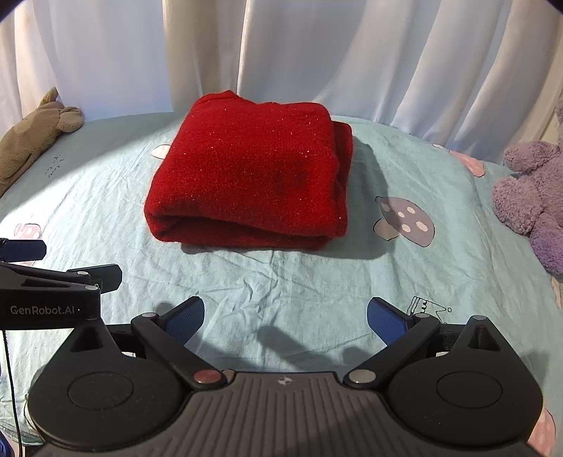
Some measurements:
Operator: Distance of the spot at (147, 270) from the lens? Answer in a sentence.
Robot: Its depth is about 270 millimetres.
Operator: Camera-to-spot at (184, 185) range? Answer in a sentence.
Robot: The spot at (184, 185) sits about 235 millimetres away.
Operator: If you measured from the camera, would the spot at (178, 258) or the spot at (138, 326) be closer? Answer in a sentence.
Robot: That would be the spot at (138, 326).
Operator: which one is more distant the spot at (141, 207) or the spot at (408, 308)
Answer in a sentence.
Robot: The spot at (141, 207) is more distant.
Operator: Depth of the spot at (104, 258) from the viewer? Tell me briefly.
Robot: Roughly 274 millimetres from the viewpoint.
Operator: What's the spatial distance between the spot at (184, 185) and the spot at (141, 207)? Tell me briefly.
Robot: Close to 139 millimetres.
